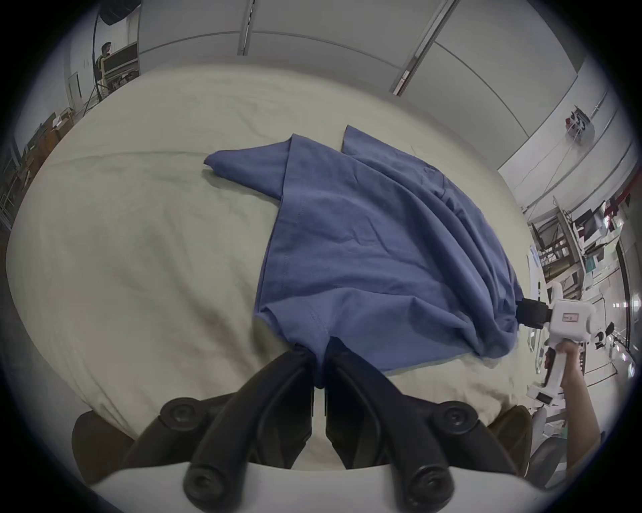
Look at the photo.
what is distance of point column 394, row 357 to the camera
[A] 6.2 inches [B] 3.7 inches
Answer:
A
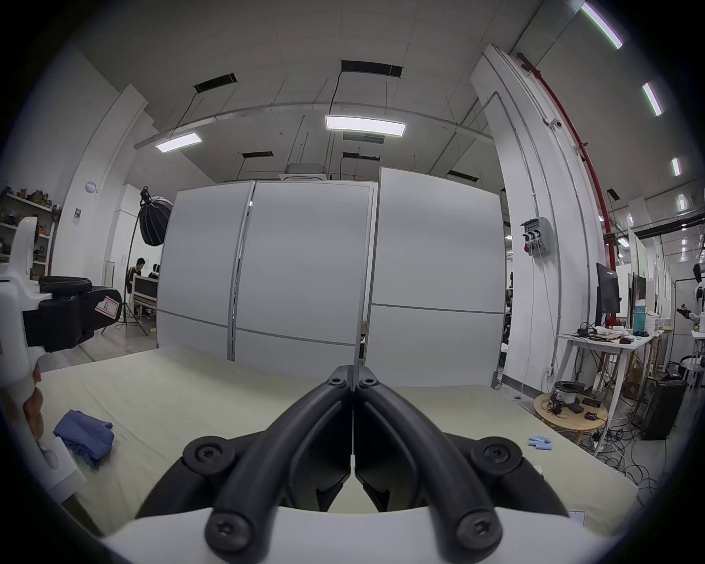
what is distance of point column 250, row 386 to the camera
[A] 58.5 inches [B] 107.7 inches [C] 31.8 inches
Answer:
C
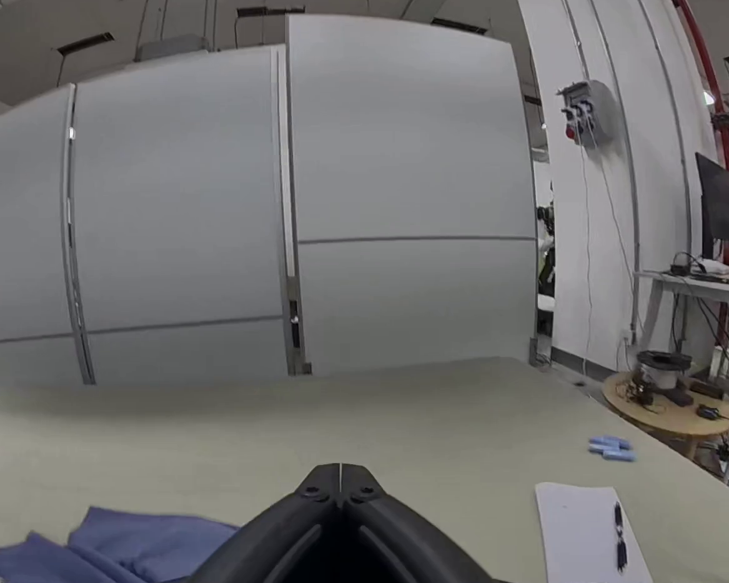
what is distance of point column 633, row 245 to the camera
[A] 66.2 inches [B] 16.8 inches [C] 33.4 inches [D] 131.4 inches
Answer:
A
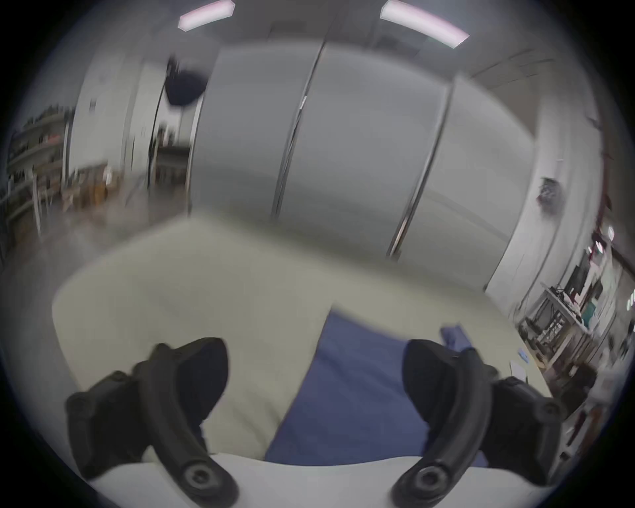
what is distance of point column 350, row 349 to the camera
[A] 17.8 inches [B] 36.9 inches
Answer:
A
